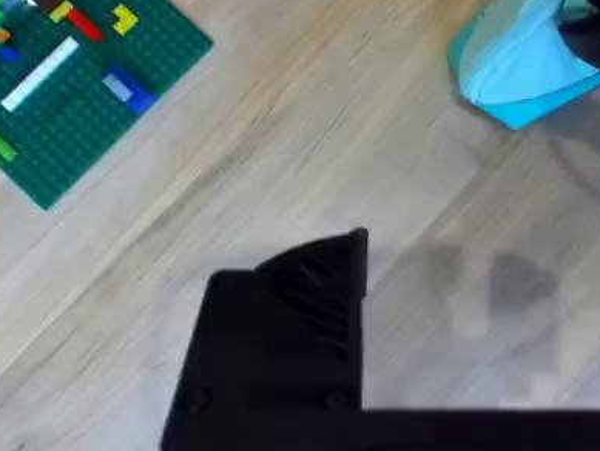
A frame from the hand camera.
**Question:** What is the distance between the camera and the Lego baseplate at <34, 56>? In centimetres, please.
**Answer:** About 40.8 cm

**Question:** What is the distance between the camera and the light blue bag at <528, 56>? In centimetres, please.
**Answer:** About 31.8 cm

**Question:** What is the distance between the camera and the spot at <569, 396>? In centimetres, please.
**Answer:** About 34.8 cm

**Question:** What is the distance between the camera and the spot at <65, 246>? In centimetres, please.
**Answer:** About 39.6 cm

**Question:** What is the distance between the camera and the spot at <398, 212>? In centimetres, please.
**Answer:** About 37.6 cm

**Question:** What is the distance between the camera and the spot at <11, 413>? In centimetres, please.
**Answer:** About 38.4 cm

